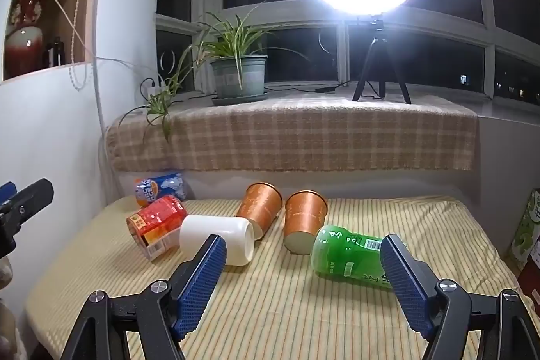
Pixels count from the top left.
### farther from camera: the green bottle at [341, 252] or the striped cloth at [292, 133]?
Farther: the striped cloth

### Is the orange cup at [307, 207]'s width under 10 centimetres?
yes

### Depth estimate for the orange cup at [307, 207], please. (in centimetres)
The orange cup at [307, 207] sits about 35.9 centimetres away.

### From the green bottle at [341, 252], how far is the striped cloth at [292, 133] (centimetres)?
It's about 26.3 centimetres.

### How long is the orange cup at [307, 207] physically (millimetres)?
About 101 millimetres.

